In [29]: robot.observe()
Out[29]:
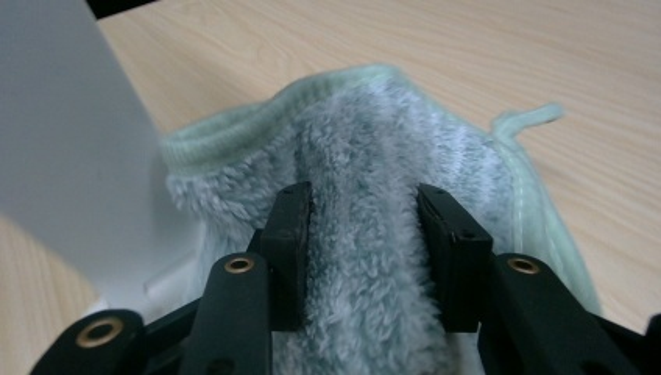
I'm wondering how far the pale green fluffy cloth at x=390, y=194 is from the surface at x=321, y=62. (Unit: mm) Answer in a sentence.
The Euclidean distance from the surface at x=321, y=62 to the pale green fluffy cloth at x=390, y=194 measures 210 mm.
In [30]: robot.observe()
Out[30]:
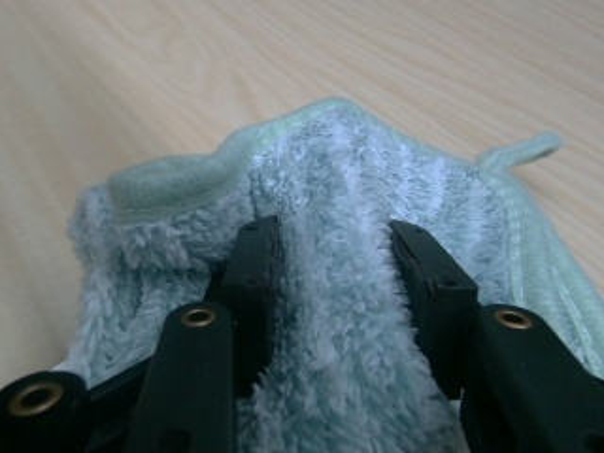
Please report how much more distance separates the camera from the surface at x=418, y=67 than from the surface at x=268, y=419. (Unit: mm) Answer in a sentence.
Measured from the camera, the surface at x=418, y=67 sits behind the surface at x=268, y=419 by 159 mm.
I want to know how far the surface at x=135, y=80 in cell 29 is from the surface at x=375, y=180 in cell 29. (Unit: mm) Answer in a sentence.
The vector from the surface at x=135, y=80 in cell 29 to the surface at x=375, y=180 in cell 29 has a length of 256 mm.
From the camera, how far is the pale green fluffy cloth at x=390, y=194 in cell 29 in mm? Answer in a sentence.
The pale green fluffy cloth at x=390, y=194 in cell 29 is at a depth of 90 mm.
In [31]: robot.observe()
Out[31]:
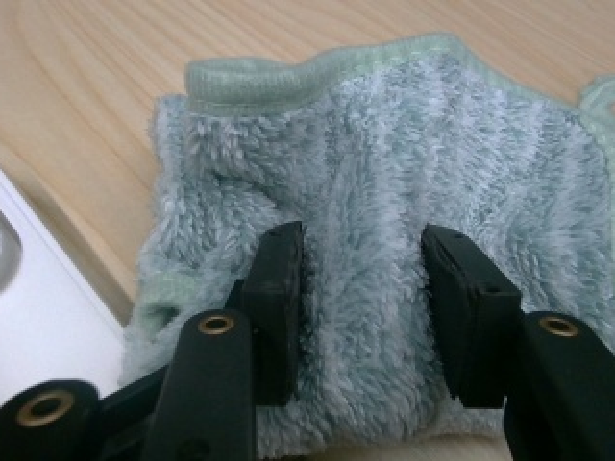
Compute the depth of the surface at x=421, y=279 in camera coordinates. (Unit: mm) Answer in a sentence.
The camera is separated from the surface at x=421, y=279 by 83 mm.
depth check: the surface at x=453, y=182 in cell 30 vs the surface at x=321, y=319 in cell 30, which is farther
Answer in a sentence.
In terms of distance to the camera, between the surface at x=453, y=182 in cell 30 and the surface at x=321, y=319 in cell 30 the larger belongs to the surface at x=453, y=182 in cell 30.
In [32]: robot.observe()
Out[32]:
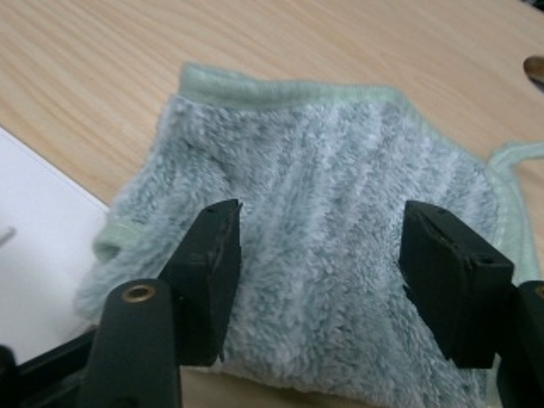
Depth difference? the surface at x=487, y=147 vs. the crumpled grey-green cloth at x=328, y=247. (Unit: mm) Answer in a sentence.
The additional distance from the camera to the surface at x=487, y=147, beyond the crumpled grey-green cloth at x=328, y=247, is 78 mm.
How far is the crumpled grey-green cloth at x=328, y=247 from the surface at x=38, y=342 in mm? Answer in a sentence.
The distance from the crumpled grey-green cloth at x=328, y=247 to the surface at x=38, y=342 is 95 mm.
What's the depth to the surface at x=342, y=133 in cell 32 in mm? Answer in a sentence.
In camera coordinates, the surface at x=342, y=133 in cell 32 has a depth of 159 mm.
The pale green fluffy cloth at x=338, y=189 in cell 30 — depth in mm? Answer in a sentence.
The range from the camera to the pale green fluffy cloth at x=338, y=189 in cell 30 is 122 mm.
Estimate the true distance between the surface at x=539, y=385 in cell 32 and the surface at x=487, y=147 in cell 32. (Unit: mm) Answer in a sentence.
From the surface at x=539, y=385 in cell 32 to the surface at x=487, y=147 in cell 32 it is 175 mm.
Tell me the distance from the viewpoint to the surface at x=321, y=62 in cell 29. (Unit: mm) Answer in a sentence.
In camera coordinates, the surface at x=321, y=62 in cell 29 has a depth of 273 mm.
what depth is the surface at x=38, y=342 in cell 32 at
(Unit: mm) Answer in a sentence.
The depth at the surface at x=38, y=342 in cell 32 is 117 mm.
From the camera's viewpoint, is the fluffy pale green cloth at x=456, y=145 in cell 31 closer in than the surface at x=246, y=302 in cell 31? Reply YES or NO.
NO
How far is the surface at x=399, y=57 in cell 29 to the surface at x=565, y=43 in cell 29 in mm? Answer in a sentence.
The 3D distance between the surface at x=399, y=57 in cell 29 and the surface at x=565, y=43 in cell 29 comes to 138 mm.
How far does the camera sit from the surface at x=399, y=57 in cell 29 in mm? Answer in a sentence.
From the lens, the surface at x=399, y=57 in cell 29 is about 273 mm away.
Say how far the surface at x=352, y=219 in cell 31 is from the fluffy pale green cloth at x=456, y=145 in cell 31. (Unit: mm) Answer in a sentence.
The distance from the surface at x=352, y=219 in cell 31 to the fluffy pale green cloth at x=456, y=145 in cell 31 is 34 mm.
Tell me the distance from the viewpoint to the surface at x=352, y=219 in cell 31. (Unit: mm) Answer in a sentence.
The surface at x=352, y=219 in cell 31 lies at roughly 88 mm from the camera.
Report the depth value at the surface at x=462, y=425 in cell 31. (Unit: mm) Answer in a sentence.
The surface at x=462, y=425 in cell 31 sits 88 mm from the camera.
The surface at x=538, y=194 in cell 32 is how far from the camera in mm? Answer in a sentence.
Along the camera's viewing axis, the surface at x=538, y=194 in cell 32 is 184 mm out.
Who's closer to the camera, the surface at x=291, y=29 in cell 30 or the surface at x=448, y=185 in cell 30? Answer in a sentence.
Looking at the surface at x=291, y=29 in cell 30 and the surface at x=448, y=185 in cell 30, what sits nearer the lens is the surface at x=448, y=185 in cell 30.
